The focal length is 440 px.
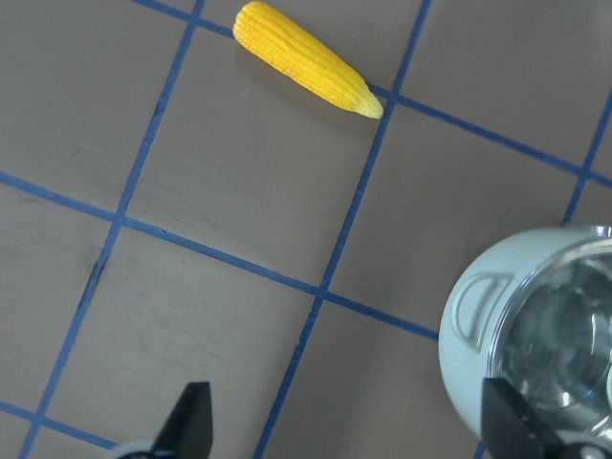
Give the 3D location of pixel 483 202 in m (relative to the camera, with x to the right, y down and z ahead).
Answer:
(0.201, -0.031, 0.514)

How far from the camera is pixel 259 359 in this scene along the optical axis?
499 mm

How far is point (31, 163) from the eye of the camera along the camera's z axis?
1.594ft

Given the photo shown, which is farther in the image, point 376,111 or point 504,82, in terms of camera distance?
point 504,82

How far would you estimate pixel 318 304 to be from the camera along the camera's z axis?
503 mm

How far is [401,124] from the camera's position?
20.05 inches

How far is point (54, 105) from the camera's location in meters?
0.49

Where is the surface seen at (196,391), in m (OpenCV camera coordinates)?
(-0.035, 0.051, 0.137)

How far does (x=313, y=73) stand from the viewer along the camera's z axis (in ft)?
1.51

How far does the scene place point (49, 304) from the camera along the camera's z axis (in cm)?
48.6

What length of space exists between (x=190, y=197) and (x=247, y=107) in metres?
0.12

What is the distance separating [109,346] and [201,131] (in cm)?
26.0

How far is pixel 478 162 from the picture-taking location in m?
0.51

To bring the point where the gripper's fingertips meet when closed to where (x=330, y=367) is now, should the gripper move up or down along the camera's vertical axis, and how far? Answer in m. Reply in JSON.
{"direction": "down", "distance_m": 0.100}

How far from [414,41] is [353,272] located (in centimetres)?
27.5

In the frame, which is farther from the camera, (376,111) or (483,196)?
(483,196)

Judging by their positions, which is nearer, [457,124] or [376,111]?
[376,111]

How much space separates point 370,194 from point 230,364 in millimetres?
249

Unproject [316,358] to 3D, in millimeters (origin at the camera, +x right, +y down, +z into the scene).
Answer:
(8, 147, 503)

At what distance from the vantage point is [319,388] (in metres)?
0.50

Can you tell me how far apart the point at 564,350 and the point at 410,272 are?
0.610 ft

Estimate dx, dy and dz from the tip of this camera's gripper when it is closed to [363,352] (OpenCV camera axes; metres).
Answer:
(0.050, 0.083, 0.346)

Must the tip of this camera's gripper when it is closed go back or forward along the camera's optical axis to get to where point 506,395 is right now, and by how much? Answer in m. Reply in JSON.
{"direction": "back", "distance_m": 0.030}

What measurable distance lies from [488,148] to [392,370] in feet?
0.92

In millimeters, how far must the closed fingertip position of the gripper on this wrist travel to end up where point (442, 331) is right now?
319
